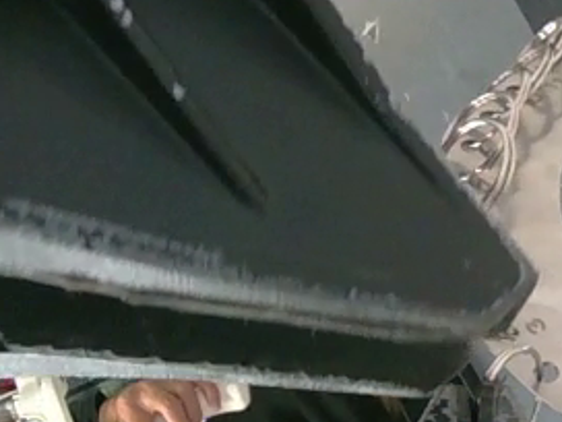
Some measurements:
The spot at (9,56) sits 114mm from the camera.
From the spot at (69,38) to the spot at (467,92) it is 425mm.
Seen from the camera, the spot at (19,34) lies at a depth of 115mm.
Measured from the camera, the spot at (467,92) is 517mm away.
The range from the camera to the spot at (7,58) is 114mm.
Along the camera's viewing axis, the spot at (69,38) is 116mm out.
